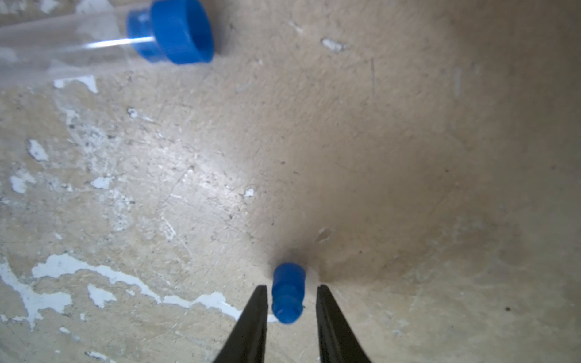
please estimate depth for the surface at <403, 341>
Roughly 11.8 cm.
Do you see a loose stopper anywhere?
Yes.
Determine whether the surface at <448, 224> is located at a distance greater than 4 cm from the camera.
Yes.
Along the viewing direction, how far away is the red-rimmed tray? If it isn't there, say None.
None
